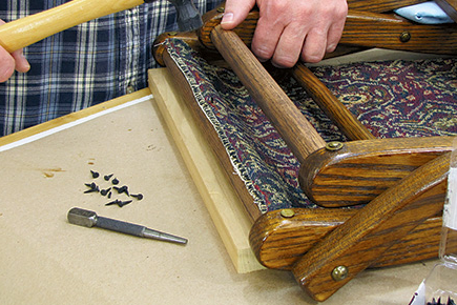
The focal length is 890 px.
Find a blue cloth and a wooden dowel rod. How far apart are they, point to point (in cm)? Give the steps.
Blue cloth: at (442, 18), depth ≈ 99.6 cm
Wooden dowel rod: at (268, 95), depth ≈ 82.3 cm
Difference in the image plane ≈ 22.4 cm
Depth difference = 99.6 - 82.3 = 17.3 cm
Straight-line distance = √(difference in the image plane² + depth difference²) = √(22.4² + 17.3²) = 28.3 cm
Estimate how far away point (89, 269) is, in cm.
76.3
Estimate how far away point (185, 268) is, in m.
0.763
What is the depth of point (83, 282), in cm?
75.0
